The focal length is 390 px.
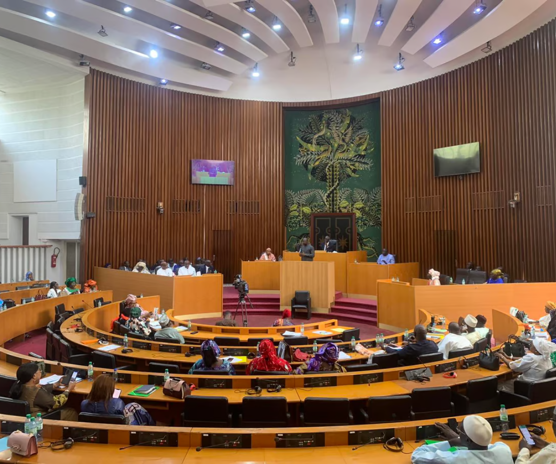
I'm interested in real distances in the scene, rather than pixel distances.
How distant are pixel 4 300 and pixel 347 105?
1295 centimetres

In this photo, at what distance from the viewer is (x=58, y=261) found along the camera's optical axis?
1452 centimetres

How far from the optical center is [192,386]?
4.00 m

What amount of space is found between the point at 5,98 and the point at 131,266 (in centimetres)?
825

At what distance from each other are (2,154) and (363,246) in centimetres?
1427

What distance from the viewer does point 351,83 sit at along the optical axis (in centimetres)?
1545

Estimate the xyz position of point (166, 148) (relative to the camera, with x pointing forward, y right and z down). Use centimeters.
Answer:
(1472, -417, -311)

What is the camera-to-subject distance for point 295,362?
194 inches

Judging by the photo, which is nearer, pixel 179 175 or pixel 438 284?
pixel 438 284

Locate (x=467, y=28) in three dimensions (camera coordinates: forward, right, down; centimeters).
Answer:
(1230, 592, -637)

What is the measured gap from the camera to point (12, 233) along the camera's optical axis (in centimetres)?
1470

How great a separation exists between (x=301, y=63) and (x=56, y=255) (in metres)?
11.8

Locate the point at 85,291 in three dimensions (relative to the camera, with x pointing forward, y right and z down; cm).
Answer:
(1044, -512, 157)

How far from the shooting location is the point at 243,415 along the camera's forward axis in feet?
11.7

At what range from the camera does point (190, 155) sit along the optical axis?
49.4ft

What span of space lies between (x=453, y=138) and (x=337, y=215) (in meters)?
4.95

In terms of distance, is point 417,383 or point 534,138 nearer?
point 417,383

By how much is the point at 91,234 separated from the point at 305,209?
7.96 metres

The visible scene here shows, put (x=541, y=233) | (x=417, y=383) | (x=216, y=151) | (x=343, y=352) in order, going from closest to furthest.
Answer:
(x=417, y=383)
(x=343, y=352)
(x=541, y=233)
(x=216, y=151)

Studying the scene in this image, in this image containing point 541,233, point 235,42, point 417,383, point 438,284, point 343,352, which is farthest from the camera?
point 235,42

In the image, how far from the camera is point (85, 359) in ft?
17.8

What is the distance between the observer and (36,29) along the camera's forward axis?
1089 centimetres

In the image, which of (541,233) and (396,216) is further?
(396,216)
